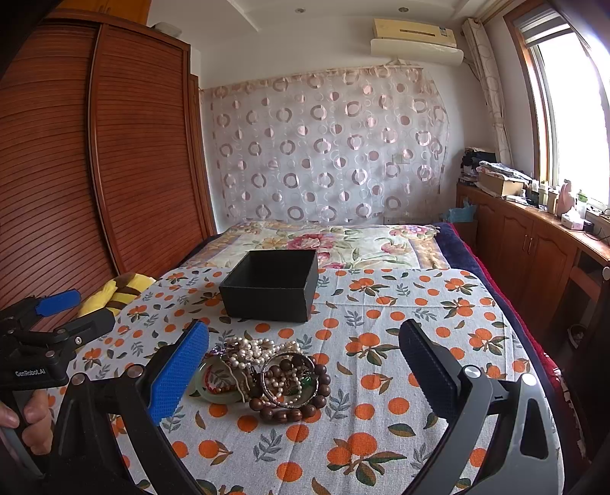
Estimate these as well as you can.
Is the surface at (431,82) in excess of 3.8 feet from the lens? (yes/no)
Yes.
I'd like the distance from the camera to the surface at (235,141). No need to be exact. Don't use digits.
Seven feet.
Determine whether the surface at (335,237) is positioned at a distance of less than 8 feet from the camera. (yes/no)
Yes.
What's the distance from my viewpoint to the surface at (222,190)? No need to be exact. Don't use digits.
Eight feet.
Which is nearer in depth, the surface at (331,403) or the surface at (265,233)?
The surface at (331,403).
